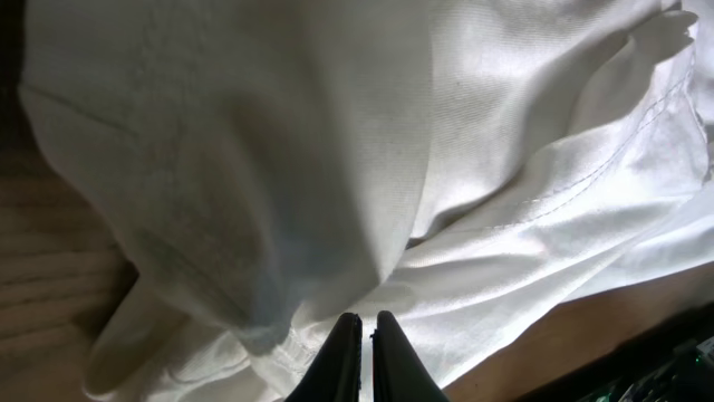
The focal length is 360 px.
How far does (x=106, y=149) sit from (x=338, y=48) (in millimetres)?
60

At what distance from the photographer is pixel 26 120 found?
7.3 centimetres

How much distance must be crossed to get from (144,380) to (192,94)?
9.1 cm

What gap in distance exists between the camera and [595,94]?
146 mm

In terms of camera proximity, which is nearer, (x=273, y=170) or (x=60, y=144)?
(x=60, y=144)

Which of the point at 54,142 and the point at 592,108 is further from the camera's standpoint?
the point at 592,108

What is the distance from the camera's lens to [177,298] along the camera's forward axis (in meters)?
0.104

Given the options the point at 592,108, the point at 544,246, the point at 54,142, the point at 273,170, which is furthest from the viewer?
the point at 544,246

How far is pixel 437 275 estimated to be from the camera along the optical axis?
0.160 meters

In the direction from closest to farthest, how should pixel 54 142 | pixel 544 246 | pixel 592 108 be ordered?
pixel 54 142
pixel 592 108
pixel 544 246

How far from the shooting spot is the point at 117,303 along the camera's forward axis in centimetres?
10.2

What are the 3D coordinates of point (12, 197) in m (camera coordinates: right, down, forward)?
(-0.077, -0.001, 0.079)

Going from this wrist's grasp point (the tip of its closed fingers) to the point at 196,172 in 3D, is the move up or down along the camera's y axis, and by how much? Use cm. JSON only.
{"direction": "up", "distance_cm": 4.1}

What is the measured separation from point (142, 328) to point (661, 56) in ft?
0.683

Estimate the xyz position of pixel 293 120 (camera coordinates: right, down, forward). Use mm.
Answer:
(-18, -22, 97)

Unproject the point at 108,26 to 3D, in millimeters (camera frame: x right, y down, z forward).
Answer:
(-50, -35, 72)

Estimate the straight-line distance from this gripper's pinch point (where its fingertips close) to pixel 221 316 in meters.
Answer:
0.044

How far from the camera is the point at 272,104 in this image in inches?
3.69

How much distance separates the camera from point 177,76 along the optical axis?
0.082 m

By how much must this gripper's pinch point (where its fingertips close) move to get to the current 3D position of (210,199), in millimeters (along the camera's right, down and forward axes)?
(-40, -34, 3)

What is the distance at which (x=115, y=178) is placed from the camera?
0.085 m

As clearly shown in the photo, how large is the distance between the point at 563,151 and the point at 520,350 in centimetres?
16.6

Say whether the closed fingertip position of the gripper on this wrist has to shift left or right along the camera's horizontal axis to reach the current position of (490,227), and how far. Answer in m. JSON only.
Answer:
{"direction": "right", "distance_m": 0.055}

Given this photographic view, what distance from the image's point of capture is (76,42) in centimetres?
7.1

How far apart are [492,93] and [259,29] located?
3.20 inches

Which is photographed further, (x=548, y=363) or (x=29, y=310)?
(x=548, y=363)

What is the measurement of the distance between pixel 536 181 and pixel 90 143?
5.96 inches
